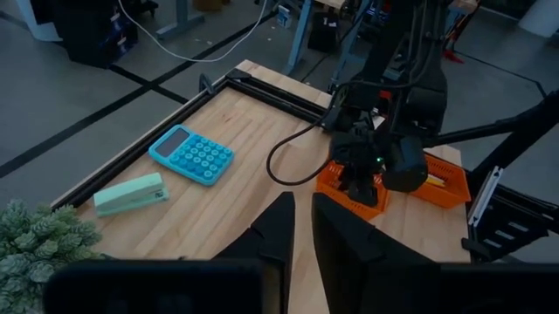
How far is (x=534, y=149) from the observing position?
2.654 metres

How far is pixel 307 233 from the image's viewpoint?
558 mm

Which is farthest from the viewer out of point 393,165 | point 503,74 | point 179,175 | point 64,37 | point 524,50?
point 524,50

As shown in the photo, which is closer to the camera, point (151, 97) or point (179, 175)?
point (179, 175)

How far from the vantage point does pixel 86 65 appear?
84.02 inches

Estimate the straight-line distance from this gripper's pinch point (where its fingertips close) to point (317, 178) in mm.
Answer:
503

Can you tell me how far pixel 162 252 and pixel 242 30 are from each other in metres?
3.170

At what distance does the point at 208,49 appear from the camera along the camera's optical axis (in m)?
2.729

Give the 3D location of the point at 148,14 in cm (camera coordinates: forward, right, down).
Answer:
(290.9, -137.4, -150.8)

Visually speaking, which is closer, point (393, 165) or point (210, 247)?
point (393, 165)

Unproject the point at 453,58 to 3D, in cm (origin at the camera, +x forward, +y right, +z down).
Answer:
(398.2, 245.1, -143.2)

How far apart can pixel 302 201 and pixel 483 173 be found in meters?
0.462

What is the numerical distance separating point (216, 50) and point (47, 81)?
1.381 m

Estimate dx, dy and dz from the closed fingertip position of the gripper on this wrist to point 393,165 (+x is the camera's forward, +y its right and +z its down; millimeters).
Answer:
(320, 161, -10)

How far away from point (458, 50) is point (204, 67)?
12.727 ft

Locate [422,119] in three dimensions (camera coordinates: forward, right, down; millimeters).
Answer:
(432, 217, -62)

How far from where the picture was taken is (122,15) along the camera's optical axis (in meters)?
2.160

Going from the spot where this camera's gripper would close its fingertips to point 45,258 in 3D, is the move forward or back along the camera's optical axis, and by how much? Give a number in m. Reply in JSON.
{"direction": "forward", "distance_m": 0.209}

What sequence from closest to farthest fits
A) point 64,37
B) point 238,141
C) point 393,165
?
point 393,165 < point 238,141 < point 64,37

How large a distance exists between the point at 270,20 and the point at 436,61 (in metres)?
3.528

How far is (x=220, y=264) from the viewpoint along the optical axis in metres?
0.037

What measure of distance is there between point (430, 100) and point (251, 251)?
433 mm

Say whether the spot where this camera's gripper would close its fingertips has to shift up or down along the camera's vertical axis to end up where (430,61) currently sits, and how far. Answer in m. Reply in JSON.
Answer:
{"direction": "up", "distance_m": 0.168}

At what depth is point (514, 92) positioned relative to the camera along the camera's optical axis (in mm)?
3590

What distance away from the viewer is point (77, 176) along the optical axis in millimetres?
1487

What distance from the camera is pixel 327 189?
0.596 m

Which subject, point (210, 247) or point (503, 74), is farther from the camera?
point (503, 74)
